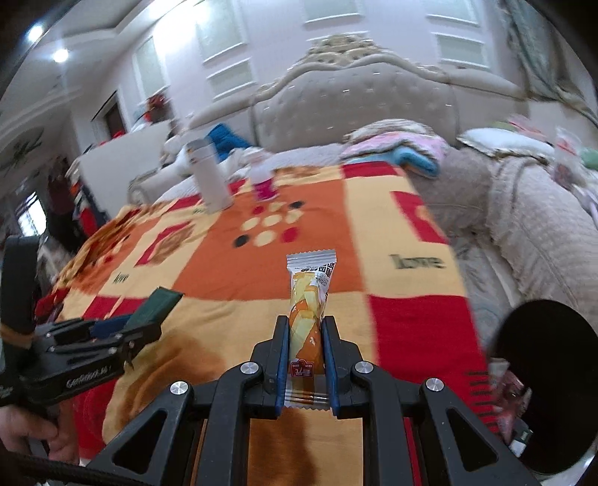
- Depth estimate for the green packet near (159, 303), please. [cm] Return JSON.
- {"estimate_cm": 19}
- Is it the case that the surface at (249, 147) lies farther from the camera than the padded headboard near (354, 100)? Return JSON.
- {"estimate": true}
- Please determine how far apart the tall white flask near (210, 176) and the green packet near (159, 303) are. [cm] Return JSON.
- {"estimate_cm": 34}
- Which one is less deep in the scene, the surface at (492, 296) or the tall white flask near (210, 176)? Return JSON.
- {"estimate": "tall white flask near (210, 176)"}
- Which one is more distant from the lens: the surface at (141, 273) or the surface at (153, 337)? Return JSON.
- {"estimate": "surface at (141, 273)"}
